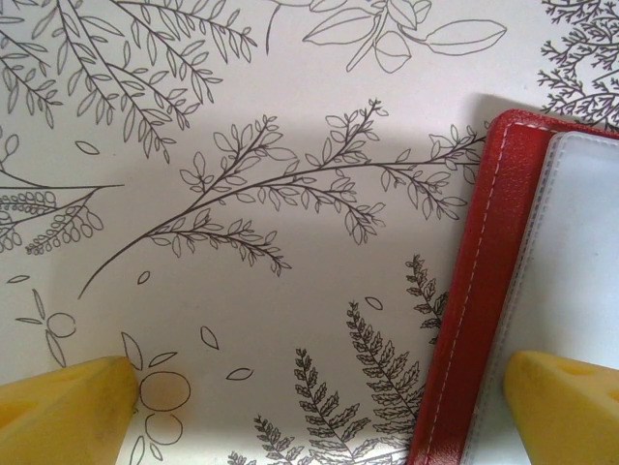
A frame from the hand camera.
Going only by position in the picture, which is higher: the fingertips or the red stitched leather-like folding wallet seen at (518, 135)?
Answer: In the picture, the red stitched leather-like folding wallet seen at (518, 135) appears higher than the fingertips.
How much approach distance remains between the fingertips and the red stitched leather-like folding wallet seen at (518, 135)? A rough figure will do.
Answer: About 0.02 metres along the axis.
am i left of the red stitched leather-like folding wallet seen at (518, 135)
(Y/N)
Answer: Y.
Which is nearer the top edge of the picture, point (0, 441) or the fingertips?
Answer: The fingertips are closer to the top edge than point (0, 441).
